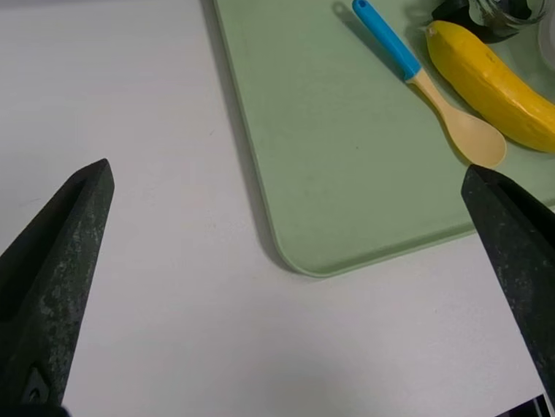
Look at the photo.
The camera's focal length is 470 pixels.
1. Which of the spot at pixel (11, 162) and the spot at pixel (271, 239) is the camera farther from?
spot at pixel (271, 239)
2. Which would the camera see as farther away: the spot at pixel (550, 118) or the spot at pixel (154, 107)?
spot at pixel (550, 118)
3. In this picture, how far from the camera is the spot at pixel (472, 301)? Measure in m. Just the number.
0.383
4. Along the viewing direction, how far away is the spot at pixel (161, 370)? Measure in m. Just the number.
0.294
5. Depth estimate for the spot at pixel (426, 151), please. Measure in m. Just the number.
0.387
